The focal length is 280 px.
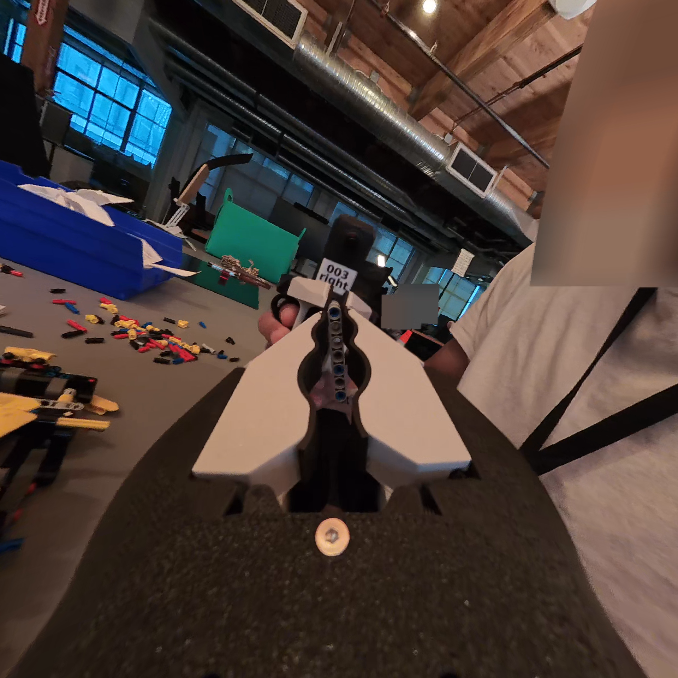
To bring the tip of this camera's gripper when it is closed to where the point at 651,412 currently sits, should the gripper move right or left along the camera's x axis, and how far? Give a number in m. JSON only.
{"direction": "right", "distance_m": 0.217}

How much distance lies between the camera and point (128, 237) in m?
0.402

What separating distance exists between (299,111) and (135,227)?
535.2cm

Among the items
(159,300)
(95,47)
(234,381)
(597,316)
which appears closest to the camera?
(234,381)

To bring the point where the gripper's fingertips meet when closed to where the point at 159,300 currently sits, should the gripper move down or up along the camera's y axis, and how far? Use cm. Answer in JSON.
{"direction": "up", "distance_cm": 5.4}

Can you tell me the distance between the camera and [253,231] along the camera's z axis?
1.357 m

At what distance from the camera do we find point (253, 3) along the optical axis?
253.1 centimetres

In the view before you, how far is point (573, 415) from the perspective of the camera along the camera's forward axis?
24.0 centimetres

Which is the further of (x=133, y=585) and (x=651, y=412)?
(x=651, y=412)

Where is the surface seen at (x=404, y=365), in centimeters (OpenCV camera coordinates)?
(2.2, 0.9, 9.6)

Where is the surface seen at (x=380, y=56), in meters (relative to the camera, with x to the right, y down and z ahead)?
(0.501, -3.383, 3.408)

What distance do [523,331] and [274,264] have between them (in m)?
1.273

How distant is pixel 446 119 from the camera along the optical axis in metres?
3.786

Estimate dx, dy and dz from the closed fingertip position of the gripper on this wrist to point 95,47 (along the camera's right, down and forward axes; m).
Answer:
(-3.822, -4.574, 4.319)

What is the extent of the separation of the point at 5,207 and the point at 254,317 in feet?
1.350

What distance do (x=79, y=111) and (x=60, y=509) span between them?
7.448 metres

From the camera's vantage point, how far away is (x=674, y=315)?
0.212 metres

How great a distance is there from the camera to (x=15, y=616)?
118 mm

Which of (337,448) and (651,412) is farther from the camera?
(337,448)

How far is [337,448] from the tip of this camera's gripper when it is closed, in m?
0.192

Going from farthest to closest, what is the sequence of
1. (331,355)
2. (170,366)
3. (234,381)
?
1. (170,366)
2. (331,355)
3. (234,381)

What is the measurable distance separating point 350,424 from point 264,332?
0.159 metres

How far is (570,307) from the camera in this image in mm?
283

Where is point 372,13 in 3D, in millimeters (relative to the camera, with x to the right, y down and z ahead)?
(339, -3340, 2920)

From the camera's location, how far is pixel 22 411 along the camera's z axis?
0.128 m

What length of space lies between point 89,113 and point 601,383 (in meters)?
7.565
